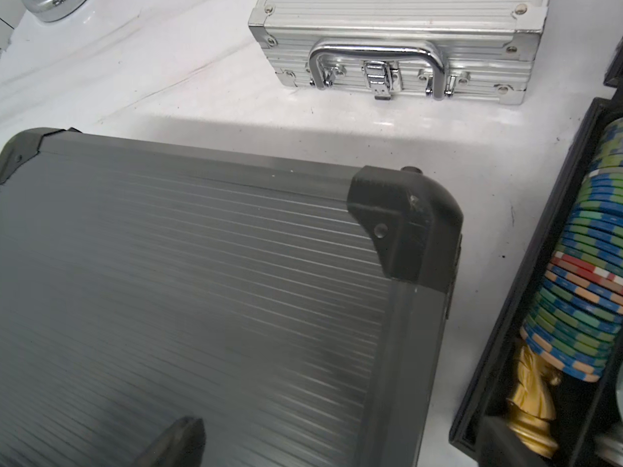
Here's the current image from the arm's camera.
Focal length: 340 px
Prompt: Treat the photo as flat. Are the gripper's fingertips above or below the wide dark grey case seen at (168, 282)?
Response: below

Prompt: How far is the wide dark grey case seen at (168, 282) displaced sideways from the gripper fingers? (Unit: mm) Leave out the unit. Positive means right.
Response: -92

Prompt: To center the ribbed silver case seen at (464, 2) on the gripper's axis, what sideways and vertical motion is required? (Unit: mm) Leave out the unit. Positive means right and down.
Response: 75, -122

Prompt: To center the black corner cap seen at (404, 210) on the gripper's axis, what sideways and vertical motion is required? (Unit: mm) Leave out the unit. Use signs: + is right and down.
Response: 25, -37

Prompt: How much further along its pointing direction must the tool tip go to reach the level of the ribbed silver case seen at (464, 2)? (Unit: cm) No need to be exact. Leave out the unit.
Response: 19

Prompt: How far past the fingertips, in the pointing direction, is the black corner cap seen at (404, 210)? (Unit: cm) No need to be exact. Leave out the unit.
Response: 7

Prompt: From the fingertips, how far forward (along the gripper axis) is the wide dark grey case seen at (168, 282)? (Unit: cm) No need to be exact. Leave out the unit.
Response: 9

